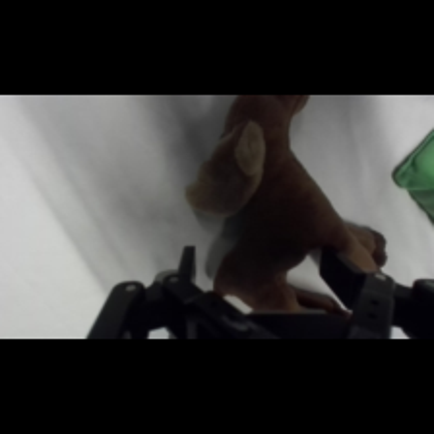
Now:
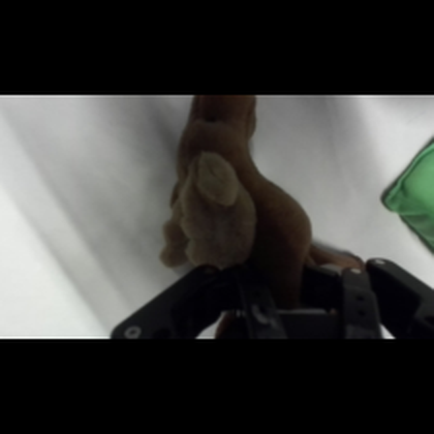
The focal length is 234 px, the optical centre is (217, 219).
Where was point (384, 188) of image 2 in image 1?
[395, 165]
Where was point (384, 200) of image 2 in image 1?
[395, 176]
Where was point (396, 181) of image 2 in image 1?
[407, 157]
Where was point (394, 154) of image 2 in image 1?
[407, 131]
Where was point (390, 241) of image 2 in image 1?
[398, 216]
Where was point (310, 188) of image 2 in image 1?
[325, 163]
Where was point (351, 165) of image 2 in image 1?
[365, 141]
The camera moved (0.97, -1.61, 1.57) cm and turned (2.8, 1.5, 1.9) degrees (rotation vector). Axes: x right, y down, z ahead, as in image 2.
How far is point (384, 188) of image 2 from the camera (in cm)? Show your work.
Same point in image 1: (395, 165)
Lens distortion: small
With the camera's turn undone = (395, 165) rotated by (-2.8, -1.5, -1.9) degrees = (382, 172)
Disparity in y = 172 − 188 = -16 px
Pixels from centre = 172 − 219 = -47 px
Depth = (focal length × move down − pixels from centre × move ahead) ÷ disparity = (234 × (-1.61) − (-47) × 1.57) ÷ (-16) = (-376.74 − (-73.79)) ÷ (-16) = -302.95 ÷ (-16) = 18.9 cm
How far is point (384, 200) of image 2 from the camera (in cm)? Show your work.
Same point in image 1: (395, 176)
Lens distortion: small
With the camera's turn undone = (395, 176) rotated by (-2.8, -1.5, -1.9) degrees = (383, 183)
Disparity in y = 183 − 200 = -17 px
Pixels from centre = 183 − 219 = -36 px
Depth = (focal length × move down − pixels from centre × move ahead) ÷ disparity = (234 × (-1.61) − (-36) × 1.57) ÷ (-17) = (-376.74 − (-56.52)) ÷ (-17) = -320.22 ÷ (-17) = 18.8 cm
